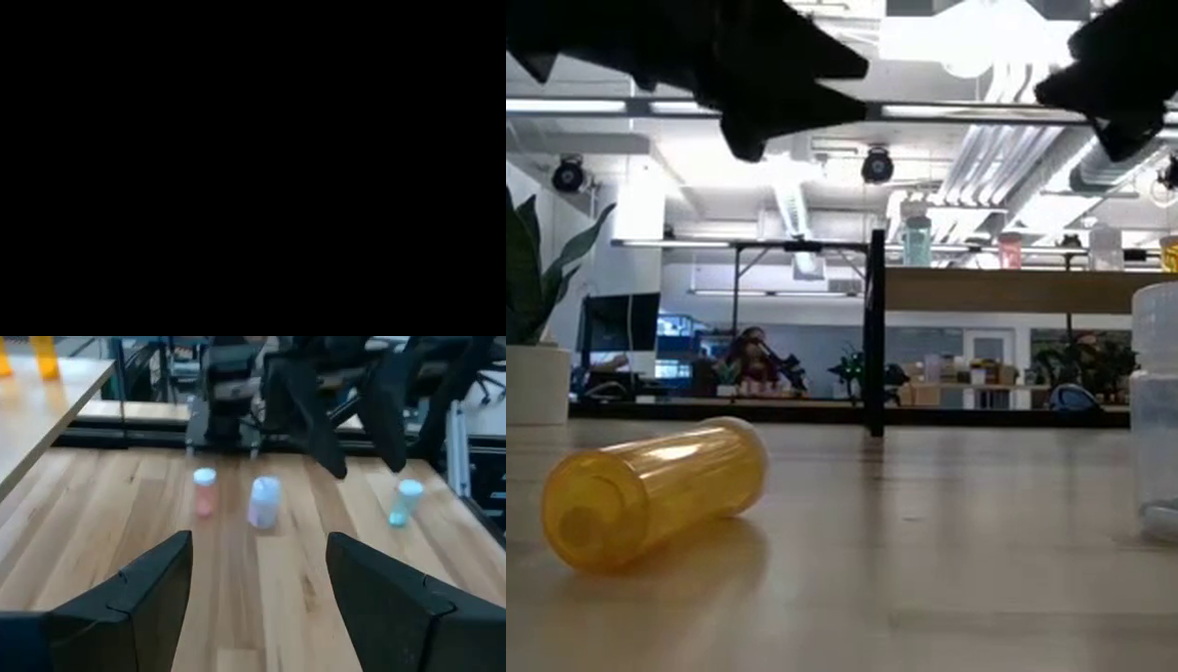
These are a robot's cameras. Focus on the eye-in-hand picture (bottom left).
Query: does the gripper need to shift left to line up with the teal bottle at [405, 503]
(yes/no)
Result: no
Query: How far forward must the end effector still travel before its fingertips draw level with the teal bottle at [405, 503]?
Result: 29.0 cm
